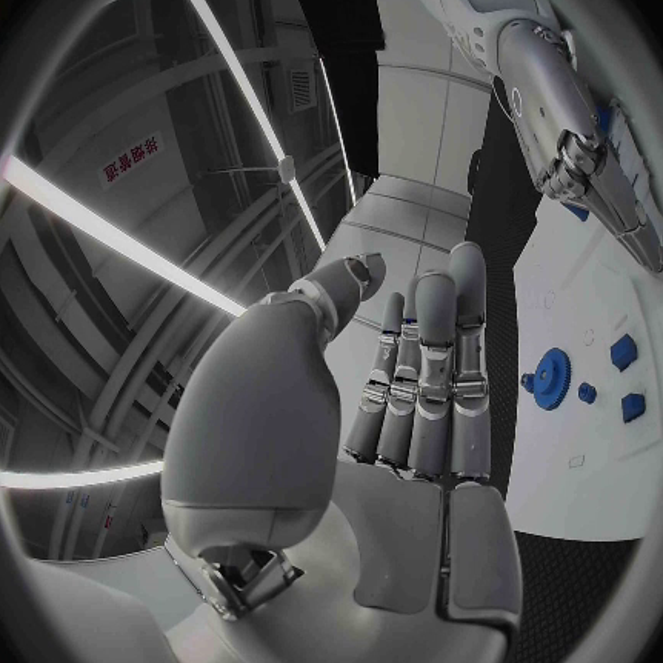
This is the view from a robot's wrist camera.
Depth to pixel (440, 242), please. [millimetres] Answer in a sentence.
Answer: In this image, the depth of pixel (440, 242) is roughly 1697 millimetres.
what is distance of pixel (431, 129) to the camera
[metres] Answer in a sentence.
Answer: From where the picture was taken, pixel (431, 129) is about 1.421 metres away.
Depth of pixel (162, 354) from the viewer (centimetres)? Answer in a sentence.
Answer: The estimated depth of pixel (162, 354) from the camera is 190.8 centimetres.
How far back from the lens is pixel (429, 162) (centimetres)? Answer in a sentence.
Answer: In camera coordinates, pixel (429, 162) has a depth of 167.9 centimetres.
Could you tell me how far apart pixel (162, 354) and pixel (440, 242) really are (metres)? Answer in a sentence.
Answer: A string stretched from pixel (162, 354) to pixel (440, 242) would measure 3.069 metres.
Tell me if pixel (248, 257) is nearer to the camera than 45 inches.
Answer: No
